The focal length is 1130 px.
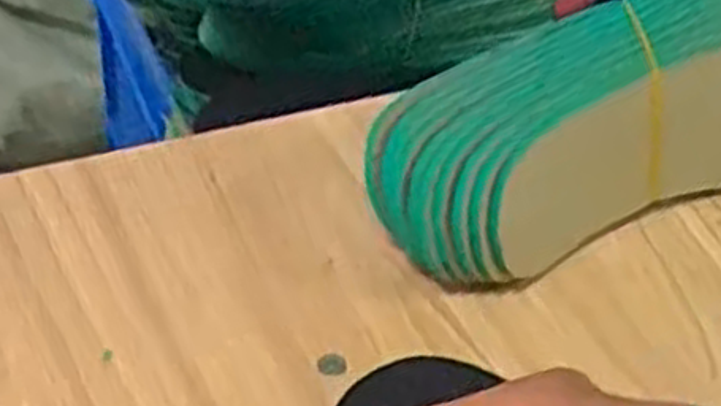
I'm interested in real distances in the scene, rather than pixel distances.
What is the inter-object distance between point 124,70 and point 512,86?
24.85 inches

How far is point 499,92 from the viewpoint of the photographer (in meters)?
0.439

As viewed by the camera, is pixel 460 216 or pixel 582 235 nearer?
pixel 460 216

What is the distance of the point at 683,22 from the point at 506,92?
87 millimetres

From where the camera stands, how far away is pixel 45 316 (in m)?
0.451

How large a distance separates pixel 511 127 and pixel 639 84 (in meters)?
0.058

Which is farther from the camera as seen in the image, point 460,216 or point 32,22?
point 32,22

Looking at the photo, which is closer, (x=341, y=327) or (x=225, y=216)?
(x=341, y=327)

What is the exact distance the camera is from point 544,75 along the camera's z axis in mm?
445

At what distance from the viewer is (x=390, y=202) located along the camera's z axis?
1.394ft

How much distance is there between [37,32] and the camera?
5.037ft

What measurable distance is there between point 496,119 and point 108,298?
0.558ft

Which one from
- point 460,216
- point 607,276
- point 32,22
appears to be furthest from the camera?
point 32,22

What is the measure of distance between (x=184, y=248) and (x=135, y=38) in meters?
0.544

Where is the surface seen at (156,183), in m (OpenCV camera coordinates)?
(-0.086, -0.008, 0.491)

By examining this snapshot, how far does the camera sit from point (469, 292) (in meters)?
0.444

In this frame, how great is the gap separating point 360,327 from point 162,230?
0.099m

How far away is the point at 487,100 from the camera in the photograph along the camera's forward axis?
43.8cm

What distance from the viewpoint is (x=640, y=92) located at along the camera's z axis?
1.442ft

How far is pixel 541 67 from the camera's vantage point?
0.446 meters

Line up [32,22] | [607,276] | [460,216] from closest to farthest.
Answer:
[460,216]
[607,276]
[32,22]

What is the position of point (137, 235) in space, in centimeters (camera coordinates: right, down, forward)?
(-9.1, 1.4, 47.4)

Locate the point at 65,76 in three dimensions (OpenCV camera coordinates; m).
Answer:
(-0.392, -0.167, 1.566)
